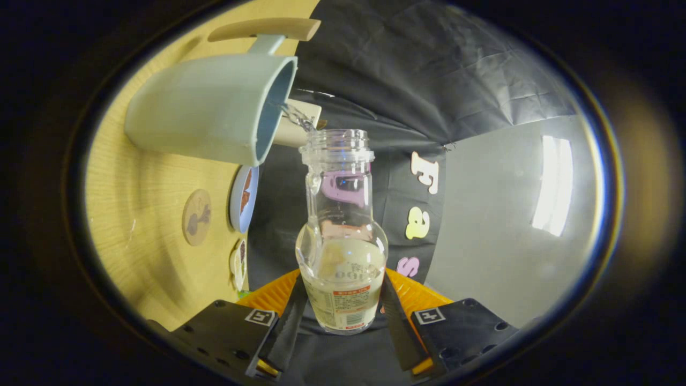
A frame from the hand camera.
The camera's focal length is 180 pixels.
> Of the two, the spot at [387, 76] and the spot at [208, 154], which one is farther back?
the spot at [387, 76]
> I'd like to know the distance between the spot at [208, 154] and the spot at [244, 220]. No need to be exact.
16 in
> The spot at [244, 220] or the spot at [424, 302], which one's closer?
the spot at [424, 302]
